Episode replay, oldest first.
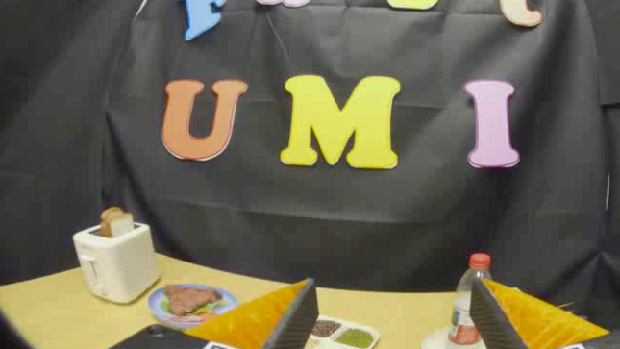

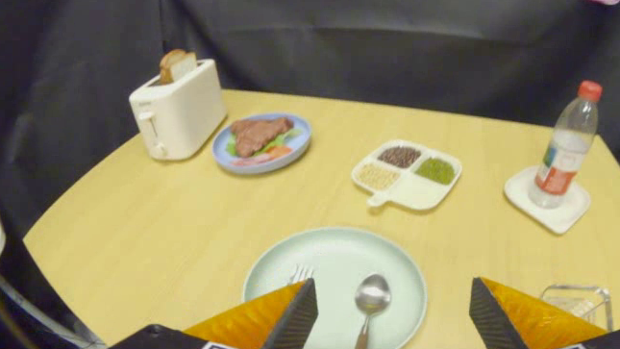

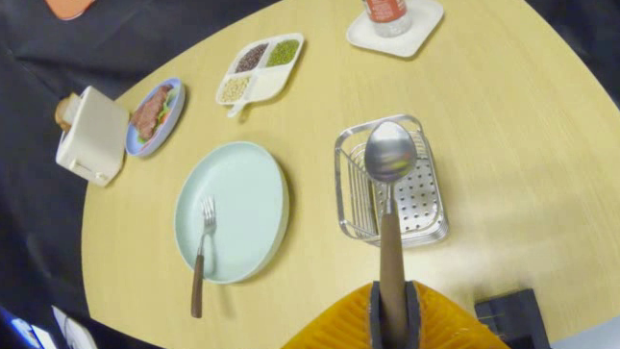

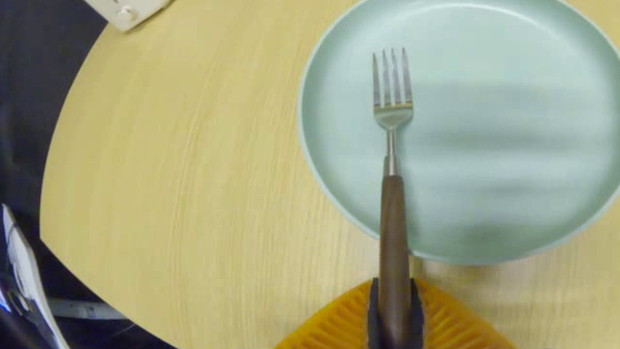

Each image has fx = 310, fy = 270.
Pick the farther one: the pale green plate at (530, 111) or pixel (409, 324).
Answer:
pale green plate at (530, 111)
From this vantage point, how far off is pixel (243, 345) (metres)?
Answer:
0.185
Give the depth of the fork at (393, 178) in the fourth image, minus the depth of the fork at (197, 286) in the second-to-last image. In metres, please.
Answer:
-0.189
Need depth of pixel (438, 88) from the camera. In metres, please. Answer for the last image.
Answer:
0.170
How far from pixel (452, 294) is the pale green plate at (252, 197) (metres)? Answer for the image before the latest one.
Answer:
0.274
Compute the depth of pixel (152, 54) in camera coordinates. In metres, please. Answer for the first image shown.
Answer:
1.033
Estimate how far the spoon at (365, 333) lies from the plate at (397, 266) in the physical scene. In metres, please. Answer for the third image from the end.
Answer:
0.102
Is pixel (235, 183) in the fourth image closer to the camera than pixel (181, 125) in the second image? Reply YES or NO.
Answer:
YES
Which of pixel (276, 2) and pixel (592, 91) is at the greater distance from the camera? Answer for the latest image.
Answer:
pixel (276, 2)
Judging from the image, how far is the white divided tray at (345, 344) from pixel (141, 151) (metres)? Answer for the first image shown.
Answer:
0.992
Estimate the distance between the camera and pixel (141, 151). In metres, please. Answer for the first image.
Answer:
1.044
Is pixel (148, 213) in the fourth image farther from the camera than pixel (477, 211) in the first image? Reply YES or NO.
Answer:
NO
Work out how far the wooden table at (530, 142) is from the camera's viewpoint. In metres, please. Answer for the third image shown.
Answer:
0.257
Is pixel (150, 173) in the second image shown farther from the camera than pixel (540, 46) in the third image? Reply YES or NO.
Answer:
YES
